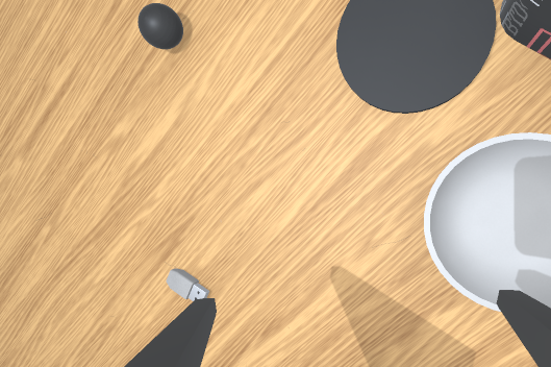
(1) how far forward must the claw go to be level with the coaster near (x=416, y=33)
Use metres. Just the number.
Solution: 0.106
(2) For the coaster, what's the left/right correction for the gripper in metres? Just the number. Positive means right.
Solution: 0.045
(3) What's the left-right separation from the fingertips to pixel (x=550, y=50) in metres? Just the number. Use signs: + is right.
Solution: 0.103
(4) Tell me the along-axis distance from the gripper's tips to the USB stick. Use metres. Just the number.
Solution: 0.104
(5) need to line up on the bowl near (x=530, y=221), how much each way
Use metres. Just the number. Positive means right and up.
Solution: 0.099, 0.004
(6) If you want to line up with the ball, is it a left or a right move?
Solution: left
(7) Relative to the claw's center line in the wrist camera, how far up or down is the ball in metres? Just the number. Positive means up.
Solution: 0.107
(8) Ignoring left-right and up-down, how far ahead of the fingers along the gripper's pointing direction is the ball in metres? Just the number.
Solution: 0.146
